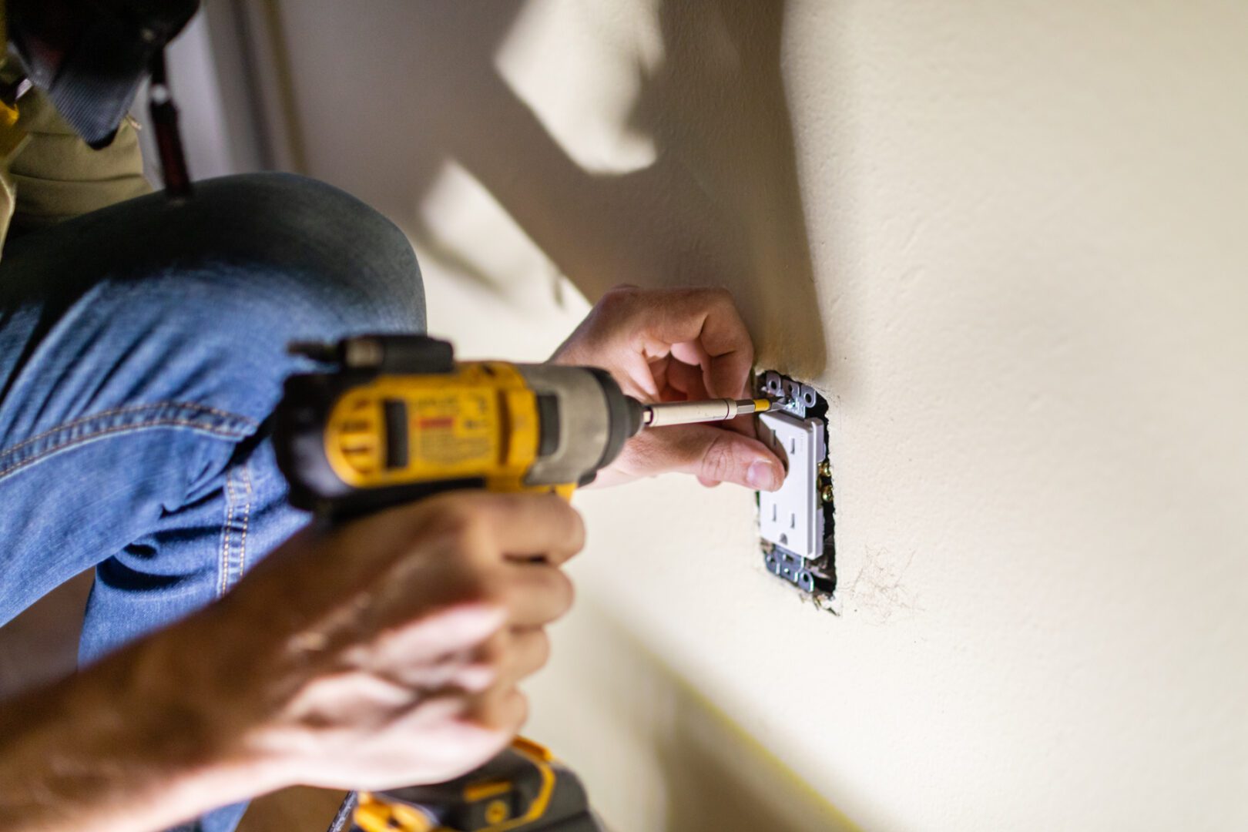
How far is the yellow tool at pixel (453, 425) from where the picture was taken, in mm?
~295 mm
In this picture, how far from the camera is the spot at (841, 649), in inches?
~17.6 in
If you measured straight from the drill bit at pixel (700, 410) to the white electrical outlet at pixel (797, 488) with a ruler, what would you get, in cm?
~7.1 cm
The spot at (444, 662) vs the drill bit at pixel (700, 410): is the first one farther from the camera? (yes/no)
No
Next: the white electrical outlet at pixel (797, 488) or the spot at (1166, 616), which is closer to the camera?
The spot at (1166, 616)
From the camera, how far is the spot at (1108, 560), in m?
~0.323 m
